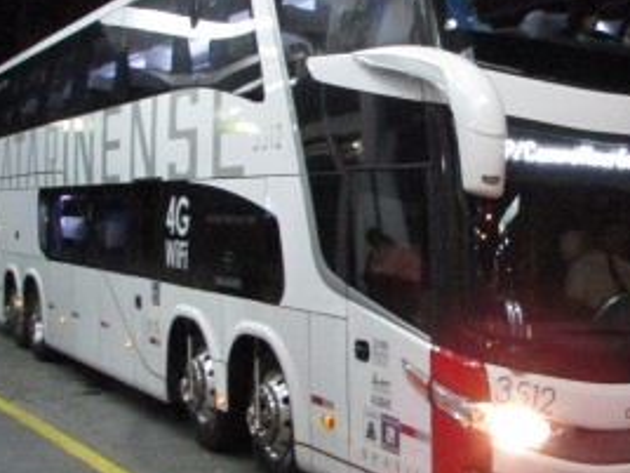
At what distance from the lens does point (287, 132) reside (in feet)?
23.6

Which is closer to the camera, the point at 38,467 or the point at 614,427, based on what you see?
the point at 614,427

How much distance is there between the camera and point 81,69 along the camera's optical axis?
12.1 m

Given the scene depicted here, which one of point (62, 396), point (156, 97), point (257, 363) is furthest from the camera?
point (62, 396)

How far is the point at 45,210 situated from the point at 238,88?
601 centimetres

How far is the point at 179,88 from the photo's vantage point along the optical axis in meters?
9.18

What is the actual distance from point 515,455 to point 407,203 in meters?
1.46

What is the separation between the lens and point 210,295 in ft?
28.1

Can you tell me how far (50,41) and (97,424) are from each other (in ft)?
18.3

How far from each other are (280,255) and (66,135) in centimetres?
601

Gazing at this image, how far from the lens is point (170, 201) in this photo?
943 centimetres

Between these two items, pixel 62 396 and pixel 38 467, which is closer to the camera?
pixel 38 467

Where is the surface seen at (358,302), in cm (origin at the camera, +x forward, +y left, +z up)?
(626, -26, -39)

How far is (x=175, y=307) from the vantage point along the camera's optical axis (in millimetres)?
9298

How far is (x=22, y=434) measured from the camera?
375 inches

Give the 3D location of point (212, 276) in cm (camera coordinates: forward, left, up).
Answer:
(853, 80, -31)

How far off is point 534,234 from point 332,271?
59.5 inches

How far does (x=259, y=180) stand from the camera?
7.63m

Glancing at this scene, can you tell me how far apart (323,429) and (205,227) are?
248 centimetres

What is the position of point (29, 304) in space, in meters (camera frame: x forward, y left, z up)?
(14.53, 3.72, -0.89)

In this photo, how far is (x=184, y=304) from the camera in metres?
9.10

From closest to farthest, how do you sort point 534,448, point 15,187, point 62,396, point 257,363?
point 534,448 < point 257,363 < point 62,396 < point 15,187

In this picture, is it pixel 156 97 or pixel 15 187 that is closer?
pixel 156 97
